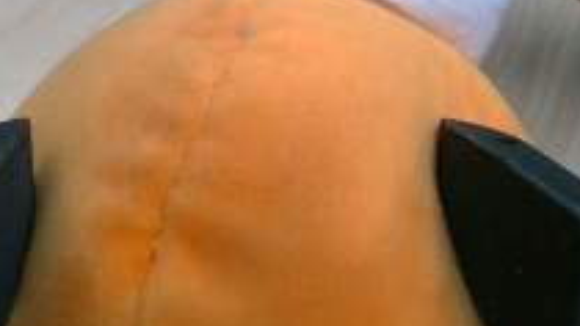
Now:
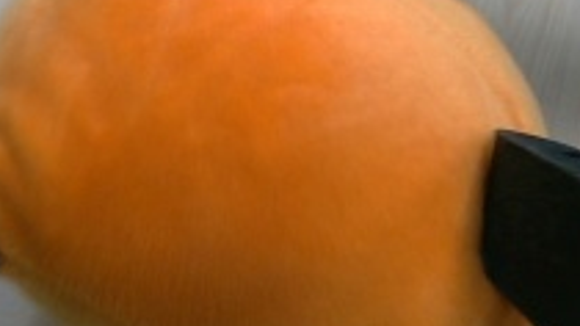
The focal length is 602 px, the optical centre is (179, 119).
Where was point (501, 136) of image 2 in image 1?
on the gripper
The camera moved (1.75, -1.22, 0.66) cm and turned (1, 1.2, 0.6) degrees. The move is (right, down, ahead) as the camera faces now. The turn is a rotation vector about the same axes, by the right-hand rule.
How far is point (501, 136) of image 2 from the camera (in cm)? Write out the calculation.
Same point in image 1: it moves with the camera, so can't triangulate
Estimated depth ≈ 8.9 cm
